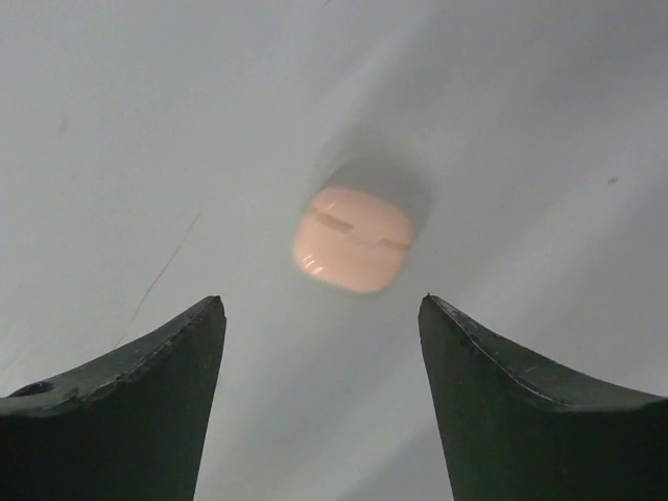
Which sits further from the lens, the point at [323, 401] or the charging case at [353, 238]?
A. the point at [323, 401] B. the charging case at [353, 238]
A
